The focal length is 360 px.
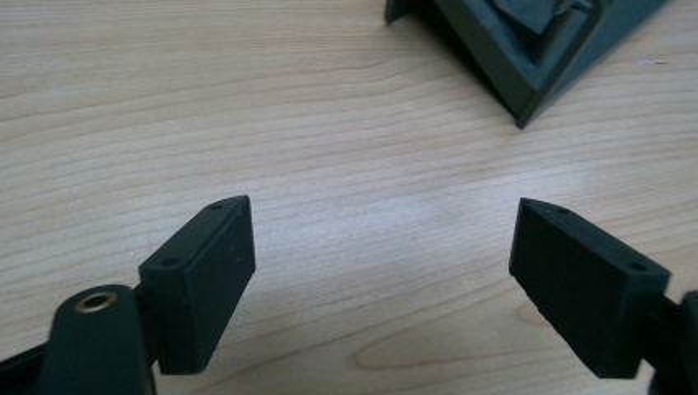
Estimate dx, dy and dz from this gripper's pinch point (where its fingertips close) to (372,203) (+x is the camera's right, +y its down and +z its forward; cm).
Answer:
(0.0, -0.5, 2.6)

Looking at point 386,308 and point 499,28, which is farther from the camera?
point 499,28

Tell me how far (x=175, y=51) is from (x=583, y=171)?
196 millimetres

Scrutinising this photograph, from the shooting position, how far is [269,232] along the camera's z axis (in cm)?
13.1

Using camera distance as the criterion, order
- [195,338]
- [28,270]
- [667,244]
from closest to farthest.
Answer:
[195,338]
[28,270]
[667,244]

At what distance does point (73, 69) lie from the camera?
0.522 feet

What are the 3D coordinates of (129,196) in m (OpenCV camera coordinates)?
(-0.082, 0.000, 0.132)

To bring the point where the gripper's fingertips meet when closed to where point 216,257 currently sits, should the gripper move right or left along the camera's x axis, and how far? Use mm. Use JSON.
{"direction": "left", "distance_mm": 37}

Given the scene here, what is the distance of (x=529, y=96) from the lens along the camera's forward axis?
0.509 feet

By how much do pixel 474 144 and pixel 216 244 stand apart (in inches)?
4.87

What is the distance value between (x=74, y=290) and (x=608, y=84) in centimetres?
25.2

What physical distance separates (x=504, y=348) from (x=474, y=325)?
1.2 centimetres

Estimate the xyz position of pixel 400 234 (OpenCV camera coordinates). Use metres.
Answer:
(0.019, 0.014, 0.134)

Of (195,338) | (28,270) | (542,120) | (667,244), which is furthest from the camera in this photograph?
(542,120)

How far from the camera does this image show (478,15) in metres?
0.154

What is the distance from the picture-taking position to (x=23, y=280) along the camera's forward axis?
11.5 cm

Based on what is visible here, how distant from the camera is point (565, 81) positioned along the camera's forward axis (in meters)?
0.172

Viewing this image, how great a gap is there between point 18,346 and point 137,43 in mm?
135

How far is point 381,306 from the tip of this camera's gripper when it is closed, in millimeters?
31

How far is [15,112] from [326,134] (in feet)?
0.418

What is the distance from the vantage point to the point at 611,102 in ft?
0.588

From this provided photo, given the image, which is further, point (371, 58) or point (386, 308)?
point (371, 58)

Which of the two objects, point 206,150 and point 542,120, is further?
point 542,120

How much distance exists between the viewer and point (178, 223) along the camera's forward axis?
129mm

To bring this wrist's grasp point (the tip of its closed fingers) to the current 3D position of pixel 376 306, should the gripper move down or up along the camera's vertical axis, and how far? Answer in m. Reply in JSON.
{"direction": "down", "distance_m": 0.029}

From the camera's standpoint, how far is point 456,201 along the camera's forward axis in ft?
0.471

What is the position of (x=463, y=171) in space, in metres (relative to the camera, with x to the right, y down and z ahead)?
(0.048, -0.011, 0.151)
